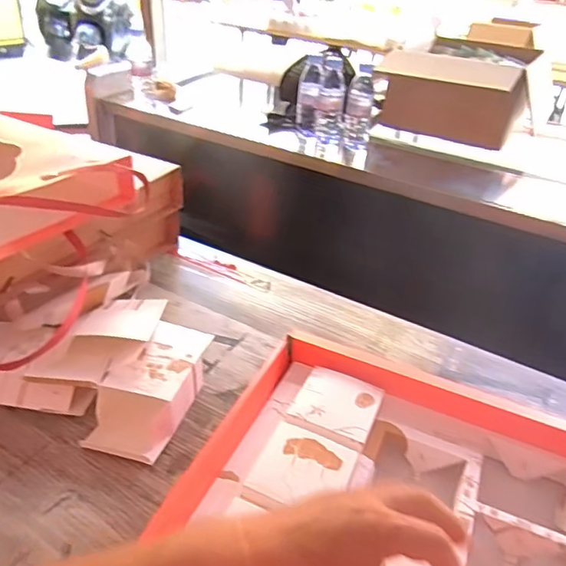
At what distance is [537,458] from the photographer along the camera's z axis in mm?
554

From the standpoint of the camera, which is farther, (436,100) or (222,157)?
(222,157)

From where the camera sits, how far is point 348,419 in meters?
0.54

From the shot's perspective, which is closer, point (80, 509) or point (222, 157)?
point (80, 509)

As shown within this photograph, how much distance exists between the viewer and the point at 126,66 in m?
1.40

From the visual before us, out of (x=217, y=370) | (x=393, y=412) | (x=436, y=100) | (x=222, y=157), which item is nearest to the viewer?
(x=393, y=412)

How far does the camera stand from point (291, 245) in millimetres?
2233

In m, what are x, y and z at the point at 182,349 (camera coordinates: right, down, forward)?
(-0.123, 0.081, 0.628)

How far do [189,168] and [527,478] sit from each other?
6.088ft

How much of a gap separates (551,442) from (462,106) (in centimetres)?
89.8

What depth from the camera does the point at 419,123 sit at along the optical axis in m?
1.30

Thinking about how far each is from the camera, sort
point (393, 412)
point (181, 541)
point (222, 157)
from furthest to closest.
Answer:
point (222, 157), point (393, 412), point (181, 541)

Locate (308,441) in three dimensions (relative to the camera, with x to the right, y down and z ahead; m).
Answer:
(0.026, 0.158, 0.512)

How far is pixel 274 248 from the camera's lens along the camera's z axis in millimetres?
2265

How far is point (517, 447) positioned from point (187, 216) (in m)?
1.88

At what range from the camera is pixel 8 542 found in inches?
18.39

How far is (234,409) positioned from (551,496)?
1.114 feet

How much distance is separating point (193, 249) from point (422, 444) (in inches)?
21.54

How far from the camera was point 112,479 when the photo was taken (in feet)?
1.74

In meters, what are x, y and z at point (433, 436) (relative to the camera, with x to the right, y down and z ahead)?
(0.166, 0.169, 0.565)

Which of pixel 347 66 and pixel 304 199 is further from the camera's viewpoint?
pixel 304 199

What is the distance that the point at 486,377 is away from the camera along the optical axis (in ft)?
2.29

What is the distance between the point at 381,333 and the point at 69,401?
432 millimetres
